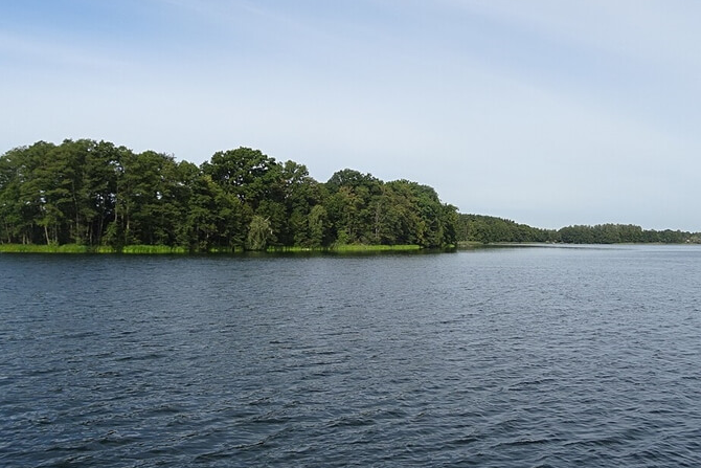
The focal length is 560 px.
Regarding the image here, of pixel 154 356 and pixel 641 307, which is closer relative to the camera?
pixel 154 356

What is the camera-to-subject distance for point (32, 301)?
44270 millimetres

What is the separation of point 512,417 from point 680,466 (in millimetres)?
5320

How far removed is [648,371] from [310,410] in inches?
629

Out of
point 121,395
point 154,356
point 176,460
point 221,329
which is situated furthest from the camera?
point 221,329

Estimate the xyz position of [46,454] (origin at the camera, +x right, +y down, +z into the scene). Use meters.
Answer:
(-8.20, 6.00, 16.11)

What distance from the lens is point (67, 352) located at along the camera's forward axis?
27.9m

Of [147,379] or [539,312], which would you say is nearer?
[147,379]

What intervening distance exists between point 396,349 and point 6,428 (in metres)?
17.0

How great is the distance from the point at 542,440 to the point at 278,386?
10.4 m

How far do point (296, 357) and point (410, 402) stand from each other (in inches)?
328

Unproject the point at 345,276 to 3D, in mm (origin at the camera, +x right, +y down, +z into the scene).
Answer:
(-460, 5536, 71939)

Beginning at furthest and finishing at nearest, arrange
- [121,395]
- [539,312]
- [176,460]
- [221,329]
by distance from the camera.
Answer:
1. [539,312]
2. [221,329]
3. [121,395]
4. [176,460]

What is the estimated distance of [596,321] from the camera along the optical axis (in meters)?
38.6

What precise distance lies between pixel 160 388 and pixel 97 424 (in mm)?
3592

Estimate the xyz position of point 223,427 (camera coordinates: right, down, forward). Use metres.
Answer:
(-3.91, 6.05, 18.00)

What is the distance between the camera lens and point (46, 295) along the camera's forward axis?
1865 inches

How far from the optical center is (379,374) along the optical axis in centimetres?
2419

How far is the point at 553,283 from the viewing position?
6972 cm

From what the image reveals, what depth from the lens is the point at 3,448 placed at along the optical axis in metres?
16.5

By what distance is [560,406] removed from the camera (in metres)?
19.8

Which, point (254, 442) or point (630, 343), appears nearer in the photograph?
point (254, 442)

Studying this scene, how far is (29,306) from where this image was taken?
41622 mm
